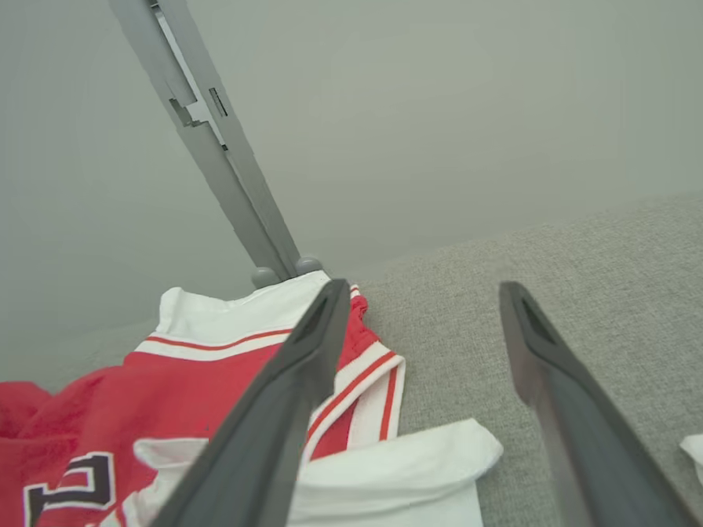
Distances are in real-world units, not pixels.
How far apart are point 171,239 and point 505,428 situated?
1.897 ft

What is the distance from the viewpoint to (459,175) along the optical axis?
53.4 cm

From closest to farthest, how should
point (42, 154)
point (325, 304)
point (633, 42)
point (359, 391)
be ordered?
1. point (325, 304)
2. point (359, 391)
3. point (633, 42)
4. point (42, 154)

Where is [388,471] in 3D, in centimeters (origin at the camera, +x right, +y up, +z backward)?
(1.5, -8.2, -15.2)

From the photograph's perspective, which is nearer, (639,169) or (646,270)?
(646,270)

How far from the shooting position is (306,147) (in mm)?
535

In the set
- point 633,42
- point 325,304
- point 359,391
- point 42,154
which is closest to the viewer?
point 325,304

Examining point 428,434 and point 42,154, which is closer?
point 428,434

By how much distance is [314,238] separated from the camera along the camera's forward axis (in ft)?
1.99

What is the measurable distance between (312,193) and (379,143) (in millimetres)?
120

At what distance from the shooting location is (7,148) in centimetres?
55.5

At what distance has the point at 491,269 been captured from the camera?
25.8cm

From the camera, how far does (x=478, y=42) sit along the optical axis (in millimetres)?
446

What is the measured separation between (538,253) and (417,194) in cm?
31.6

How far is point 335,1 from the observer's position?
442 mm

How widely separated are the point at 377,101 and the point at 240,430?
491 mm

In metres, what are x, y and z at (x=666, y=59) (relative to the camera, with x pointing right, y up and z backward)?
(0.393, 0.258, -0.424)

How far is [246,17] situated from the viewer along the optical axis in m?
0.46

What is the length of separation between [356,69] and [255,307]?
0.33 m

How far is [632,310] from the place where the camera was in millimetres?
187

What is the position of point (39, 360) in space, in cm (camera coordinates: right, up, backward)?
(-28.4, -8.9, -39.0)

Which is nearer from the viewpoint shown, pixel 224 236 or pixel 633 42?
pixel 633 42

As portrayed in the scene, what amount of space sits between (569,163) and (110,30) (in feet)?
1.96
